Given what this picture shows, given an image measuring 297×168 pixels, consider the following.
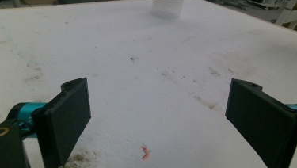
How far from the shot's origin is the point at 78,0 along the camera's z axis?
1.11 m

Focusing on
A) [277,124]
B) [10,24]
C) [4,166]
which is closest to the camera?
[4,166]

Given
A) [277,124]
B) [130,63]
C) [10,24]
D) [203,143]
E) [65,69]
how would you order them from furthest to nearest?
1. [10,24]
2. [130,63]
3. [65,69]
4. [203,143]
5. [277,124]

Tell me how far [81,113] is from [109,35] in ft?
0.74

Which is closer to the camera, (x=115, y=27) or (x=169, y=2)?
(x=115, y=27)

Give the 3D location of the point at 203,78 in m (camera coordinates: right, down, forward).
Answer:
(0.073, -0.008, 0.232)

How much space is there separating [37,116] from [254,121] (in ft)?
0.31

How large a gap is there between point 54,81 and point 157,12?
0.30 meters

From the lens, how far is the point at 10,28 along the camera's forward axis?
0.26 meters

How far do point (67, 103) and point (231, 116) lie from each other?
0.09 metres

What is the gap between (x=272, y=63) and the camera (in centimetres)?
30.7

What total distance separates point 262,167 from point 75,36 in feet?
0.92

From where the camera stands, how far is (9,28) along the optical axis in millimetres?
255

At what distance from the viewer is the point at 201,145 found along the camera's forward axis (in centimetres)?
14.9

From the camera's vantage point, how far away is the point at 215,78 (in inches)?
9.34

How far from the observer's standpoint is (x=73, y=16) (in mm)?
330

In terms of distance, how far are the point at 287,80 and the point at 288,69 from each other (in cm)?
4.2

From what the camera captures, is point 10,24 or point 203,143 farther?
point 10,24

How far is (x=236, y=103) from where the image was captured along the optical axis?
98mm

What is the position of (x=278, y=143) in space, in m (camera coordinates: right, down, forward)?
(0.052, 0.023, 0.069)

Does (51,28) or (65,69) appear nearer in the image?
(65,69)

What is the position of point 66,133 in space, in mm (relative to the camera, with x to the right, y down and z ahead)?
(-36, 21, 73)

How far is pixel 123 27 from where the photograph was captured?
0.32 m
